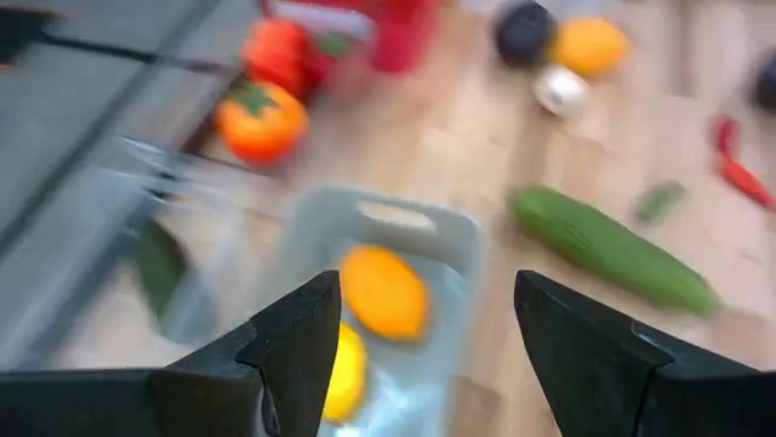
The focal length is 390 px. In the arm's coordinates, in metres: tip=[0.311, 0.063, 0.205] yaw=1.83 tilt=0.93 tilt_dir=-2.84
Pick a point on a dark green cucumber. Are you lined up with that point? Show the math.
Dark green cucumber: at (577, 231)
Going straight down, the gripper lands at: (426, 405)
Error right in the image ≈ 0.123 m
Error up in the image ≈ 0.117 m
Image right, in the arm's axes = (cos(yaw), sin(yaw)) = (cos(1.83), sin(1.83)) = (-0.256, 0.967)
Image up, in the arm's axes = (-sin(yaw), cos(yaw)) = (-0.967, -0.256)
Move = error right · image right + error up · image up = 0.123 · (-0.256, 0.967) + 0.117 · (-0.967, -0.256) = (-0.145, 0.089) m
New position = tip + move = (0.311, 0.063) + (-0.145, 0.089) = (0.166, 0.152) m
Distance to move = √((-0.145)² + 0.089²) = 0.170 m
Lined up (within 0.02 m)? 0.170 ≥ 0.02, so no
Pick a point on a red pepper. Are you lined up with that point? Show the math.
Red pepper: at (736, 175)
Going straight down, the gripper lands at: (426, 405)
Error right in the image ≈ 0.287 m
Error up in the image ≈ 0.181 m
Image right, in the arm's axes = (cos(yaw), sin(yaw)) = (cos(1.83), sin(1.83)) = (-0.256, 0.967)
Image up, in the arm's axes = (-sin(yaw), cos(yaw)) = (-0.967, -0.256)
Move = error right · image right + error up · image up = 0.287 · (-0.256, 0.967) + 0.181 · (-0.967, -0.256) = (-0.248, 0.231) m
New position = tip + move = (0.311, 0.063) + (-0.248, 0.231) = (0.063, 0.294) m
Distance to move = √((-0.248)² + 0.231²) = 0.339 m
Lined up (within 0.02 m)? 0.339 ≥ 0.02, so no
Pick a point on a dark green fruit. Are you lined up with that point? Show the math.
Dark green fruit: at (526, 24)
Going straight down, the gripper lands at: (426, 405)
Error right in the image ≈ 0.123 m
Error up in the image ≈ 0.352 m
Image right, in the arm's axes = (cos(yaw), sin(yaw)) = (cos(1.83), sin(1.83)) = (-0.256, 0.967)
Image up, in the arm's axes = (-sin(yaw), cos(yaw)) = (-0.967, -0.256)
Move = error right · image right + error up · image up = 0.123 · (-0.256, 0.967) + 0.352 · (-0.967, -0.256) = (-0.372, 0.029) m
New position = tip + move = (0.311, 0.063) + (-0.372, 0.029) = (-0.061, 0.092) m
Distance to move = √((-0.372)² + 0.029²) = 0.373 m
Lined up (within 0.02 m)? 0.373 ≥ 0.02, so no
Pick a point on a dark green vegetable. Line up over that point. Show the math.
Dark green vegetable: at (160, 256)
Going straight down, the gripper lands at: (426, 405)
Error right in the image ≈ -0.217 m
Error up in the image ≈ 0.112 m
Image right, in the arm's axes = (cos(yaw), sin(yaw)) = (cos(1.83), sin(1.83)) = (-0.256, 0.967)
Image up, in the arm's axes = (-sin(yaw), cos(yaw)) = (-0.967, -0.256)
Move = error right · image right + error up · image up = -0.217 · (-0.256, 0.967) + 0.112 · (-0.967, -0.256) = (-0.053, -0.239) m
New position = tip + move = (0.311, 0.063) + (-0.053, -0.239) = (0.258, -0.176) m
Distance to move = √((-0.053)² + (-0.239)²) = 0.245 m
Lined up already (within 0.02 m)? 0.245 ≥ 0.02, so no
